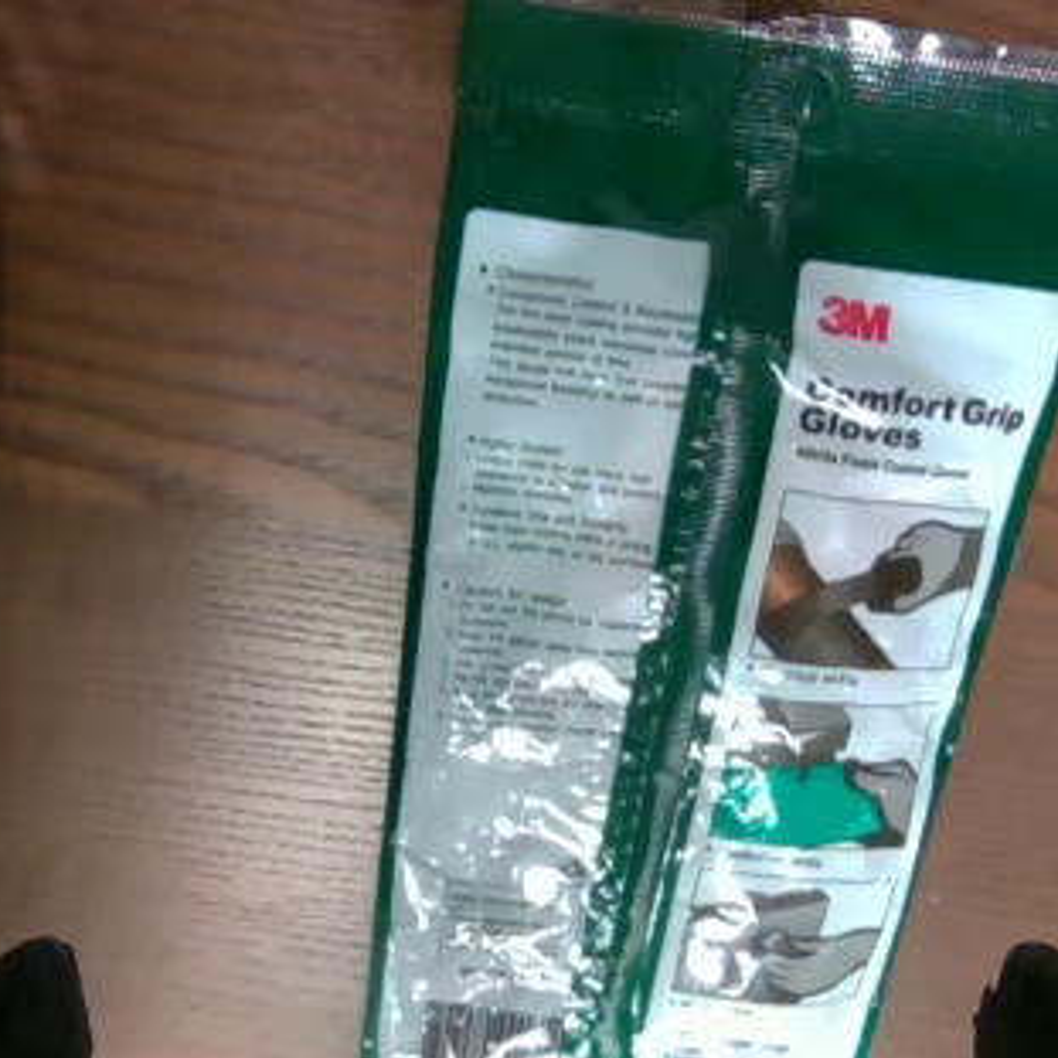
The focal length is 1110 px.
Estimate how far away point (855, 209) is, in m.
0.225
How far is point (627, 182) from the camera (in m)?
0.224
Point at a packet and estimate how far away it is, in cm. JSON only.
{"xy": [784, 209], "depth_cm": 22.5}
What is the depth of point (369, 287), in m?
0.236
